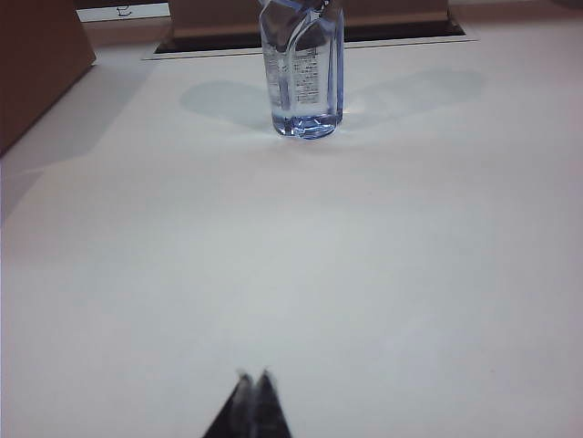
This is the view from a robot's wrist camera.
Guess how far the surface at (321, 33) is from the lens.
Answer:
0.297 meters
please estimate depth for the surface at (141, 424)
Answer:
0.189 meters
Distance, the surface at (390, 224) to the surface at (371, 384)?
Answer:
0.109 meters
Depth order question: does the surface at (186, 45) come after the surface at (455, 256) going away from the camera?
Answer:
yes
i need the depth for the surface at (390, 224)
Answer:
0.270 meters
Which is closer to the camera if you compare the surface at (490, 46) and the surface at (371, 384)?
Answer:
the surface at (371, 384)
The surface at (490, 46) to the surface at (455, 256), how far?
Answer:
0.324 meters
